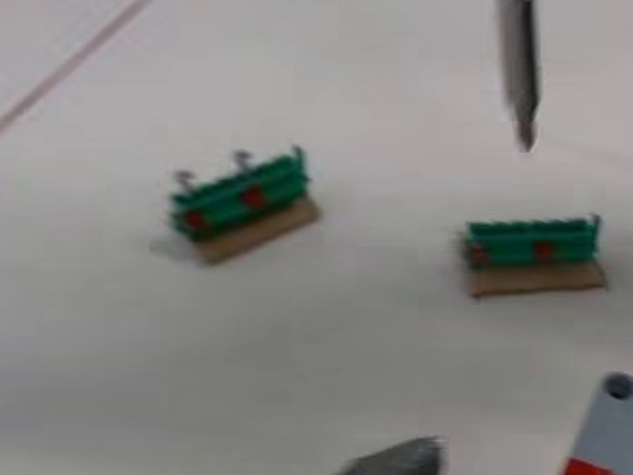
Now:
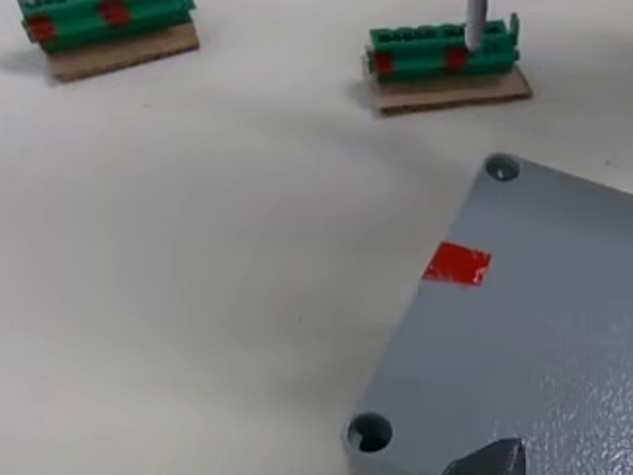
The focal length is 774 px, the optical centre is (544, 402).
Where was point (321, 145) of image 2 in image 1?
[419, 325]
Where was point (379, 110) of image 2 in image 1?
[473, 294]
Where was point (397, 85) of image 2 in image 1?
[489, 271]
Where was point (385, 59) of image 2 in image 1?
[482, 251]
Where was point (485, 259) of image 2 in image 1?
out of view
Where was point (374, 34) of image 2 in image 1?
[471, 226]
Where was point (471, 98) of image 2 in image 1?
[555, 287]
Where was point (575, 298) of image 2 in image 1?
out of view
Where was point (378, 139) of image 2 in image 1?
[470, 321]
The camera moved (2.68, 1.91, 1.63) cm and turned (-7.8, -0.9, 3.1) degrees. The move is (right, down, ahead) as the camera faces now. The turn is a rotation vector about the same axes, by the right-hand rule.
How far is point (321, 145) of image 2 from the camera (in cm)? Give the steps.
In image 1: (419, 325)
Lens distortion: small
Corrected for the turn = (419, 325) rotated by (7.8, 0.9, -3.1) degrees = (422, 224)
Parallax in x = 422 - 321 = 101 px
Pixels from centre = 422 - 544 = -122 px
Depth = (focal length * move right - pixels from centre * move ahead) / parallax = (774 * 2.68 - (-122) * 1.63) / 101 = (2074.32 - (-198.86)) / 101 = 2273.18 / 101 = 22.5 cm
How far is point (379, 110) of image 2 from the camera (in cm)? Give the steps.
In image 1: (473, 294)
Lens distortion: small
Corrected for the turn = (473, 294) rotated by (7.8, 0.9, -3.1) degrees = (475, 188)
Parallax in x = 475 - 379 = 96 px
Pixels from centre = 475 - 544 = -69 px
Depth = (focal length * move right - pixels from centre * move ahead) / parallax = (774 * 2.68 - (-69) * 1.63) / 96 = (2074.32 - (-112.47)) / 96 = 2186.79 / 96 = 22.8 cm
